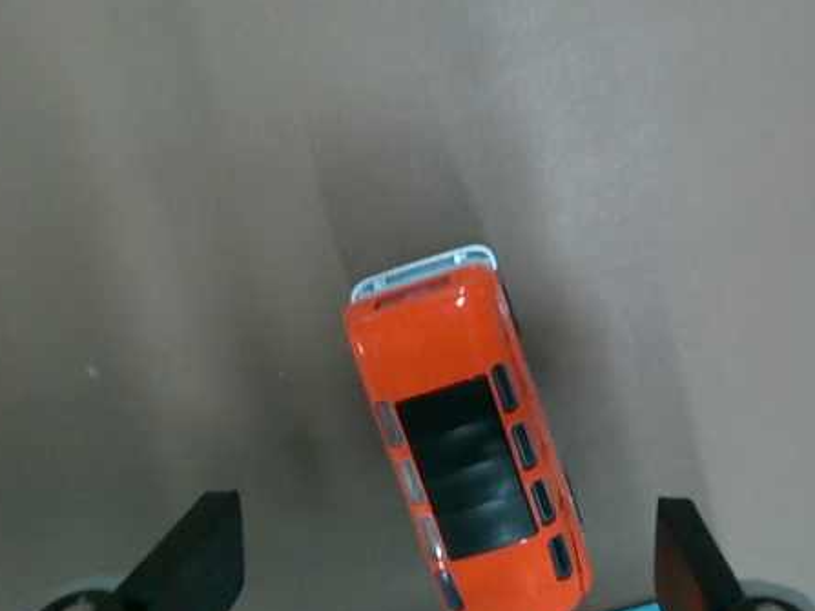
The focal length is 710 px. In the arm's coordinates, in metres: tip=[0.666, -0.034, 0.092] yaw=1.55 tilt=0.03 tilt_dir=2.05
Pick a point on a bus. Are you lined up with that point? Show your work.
Bus: at (471, 458)
Going straight down, the gripper lands at: (459, 453)
Gap right in the image ≈ 0.003 m
Gap up in the image ≈ -0.002 m
Image right, in the arm's axes = (cos(yaw), sin(yaw)) = (cos(1.55), sin(1.55)) = (0.021, 1.000)
Image up, in the arm's axes = (-sin(yaw), cos(yaw)) = (-1.000, 0.021)
Move = gap right * image right + gap up * image up = 0.003 * (0.021, 1.000) + (-0.002) * (-1.000, 0.021) = (0.002, 0.003) m
Target = tip + move = (0.666, -0.034) + (0.002, 0.003) = (0.668, -0.031) m
Distance to move = sqrt(0.002^2 + 0.003^2) = 0.004 m
Lined up (within 0.02 m)? 0.004 < 0.02, so yes
